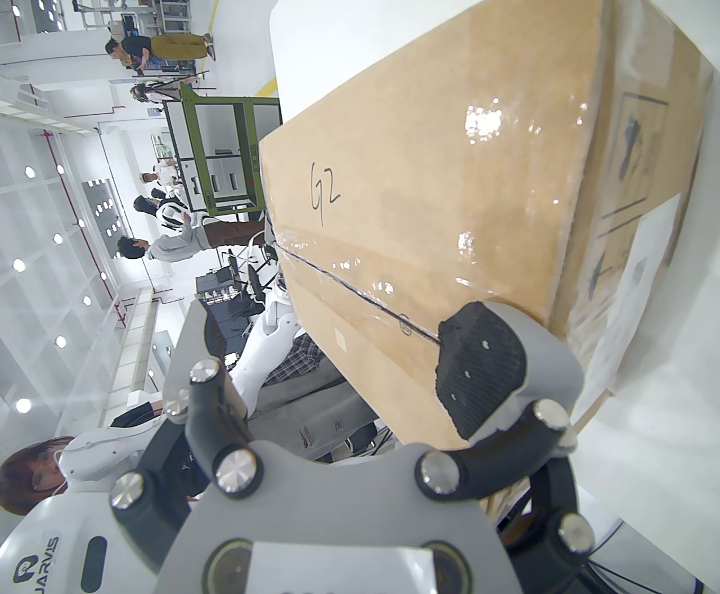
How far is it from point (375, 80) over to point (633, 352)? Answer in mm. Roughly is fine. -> ~255 millimeters
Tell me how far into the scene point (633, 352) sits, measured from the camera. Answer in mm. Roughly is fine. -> ~184 millimeters
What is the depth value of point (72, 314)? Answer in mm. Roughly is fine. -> ~4595 millimeters
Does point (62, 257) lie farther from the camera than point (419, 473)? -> yes
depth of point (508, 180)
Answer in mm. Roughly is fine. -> ~70 millimeters
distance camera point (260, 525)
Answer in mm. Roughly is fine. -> ~48 millimeters
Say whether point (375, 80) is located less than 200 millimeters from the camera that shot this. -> yes
